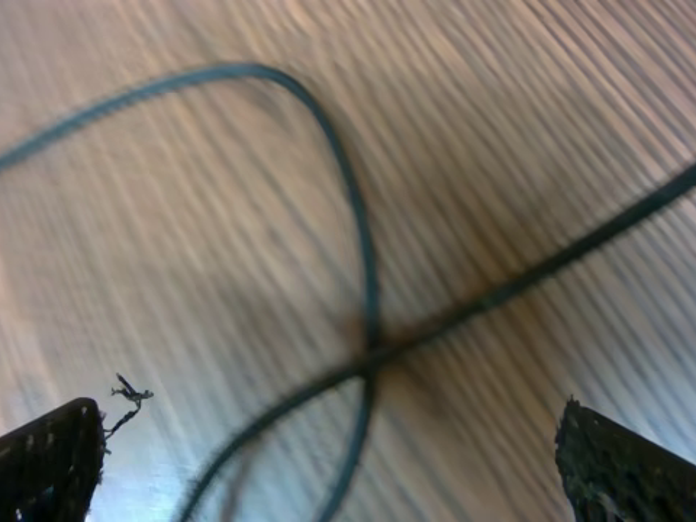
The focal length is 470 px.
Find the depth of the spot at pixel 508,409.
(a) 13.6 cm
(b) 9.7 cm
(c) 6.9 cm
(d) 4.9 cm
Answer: a
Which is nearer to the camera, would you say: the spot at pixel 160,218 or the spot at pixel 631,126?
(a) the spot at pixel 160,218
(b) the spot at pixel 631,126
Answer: b
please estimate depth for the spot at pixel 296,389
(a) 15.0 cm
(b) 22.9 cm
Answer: a
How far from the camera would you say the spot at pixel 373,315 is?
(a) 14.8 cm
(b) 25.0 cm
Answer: a
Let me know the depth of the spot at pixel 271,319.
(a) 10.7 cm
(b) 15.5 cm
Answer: b
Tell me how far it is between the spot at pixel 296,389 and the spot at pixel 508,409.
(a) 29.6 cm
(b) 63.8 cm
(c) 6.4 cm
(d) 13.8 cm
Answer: c
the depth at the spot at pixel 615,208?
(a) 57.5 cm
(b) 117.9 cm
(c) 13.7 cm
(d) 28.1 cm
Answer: c
